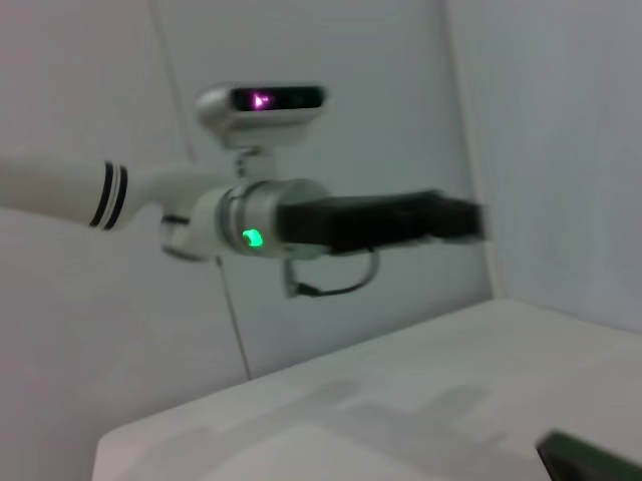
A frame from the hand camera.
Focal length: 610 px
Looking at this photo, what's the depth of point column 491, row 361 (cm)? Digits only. 68.8
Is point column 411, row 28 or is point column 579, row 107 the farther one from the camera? point column 411, row 28
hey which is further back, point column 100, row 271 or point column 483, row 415 point column 100, row 271
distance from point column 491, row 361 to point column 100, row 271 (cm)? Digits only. 47.7
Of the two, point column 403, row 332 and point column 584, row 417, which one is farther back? point column 403, row 332
